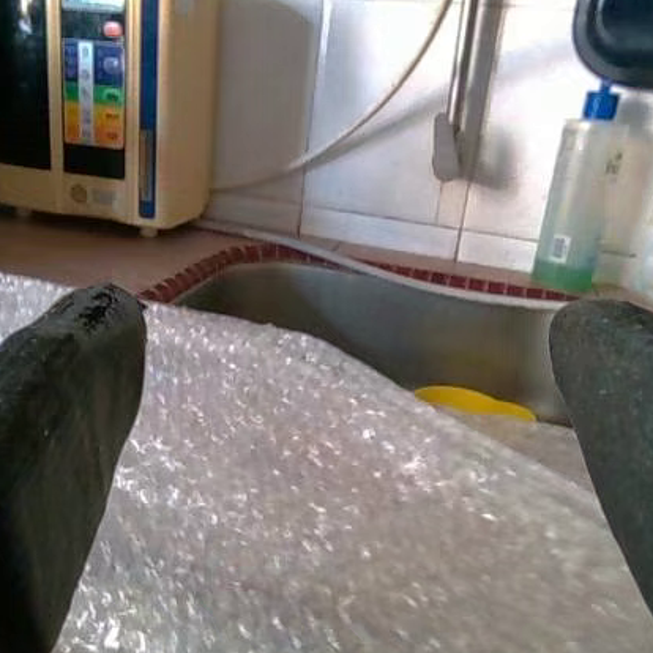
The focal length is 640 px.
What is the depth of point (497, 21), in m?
0.651
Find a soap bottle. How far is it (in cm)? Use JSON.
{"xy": [573, 212], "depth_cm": 62.3}
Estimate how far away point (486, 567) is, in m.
0.225
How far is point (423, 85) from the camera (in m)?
0.691
